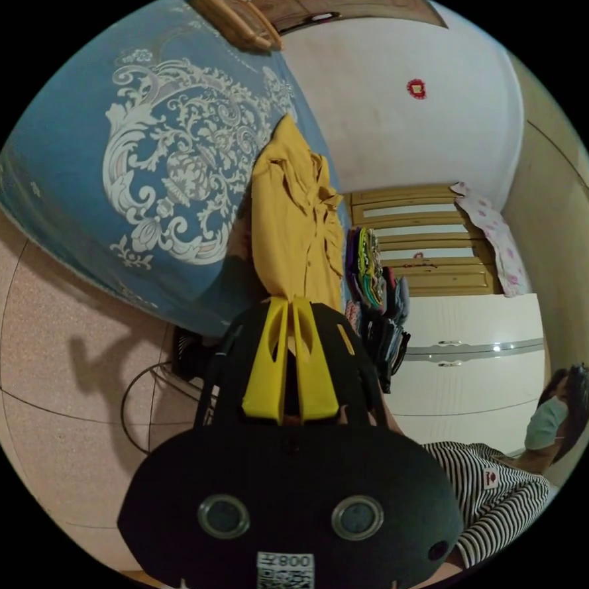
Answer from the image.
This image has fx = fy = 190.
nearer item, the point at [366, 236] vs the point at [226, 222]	The point at [226, 222]
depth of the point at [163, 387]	2.2 ft
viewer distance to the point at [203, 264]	0.8 ft
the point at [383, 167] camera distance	8.1 ft
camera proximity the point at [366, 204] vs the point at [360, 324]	The point at [360, 324]
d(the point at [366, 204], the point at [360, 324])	7.8 ft
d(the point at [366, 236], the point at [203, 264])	4.3 ft
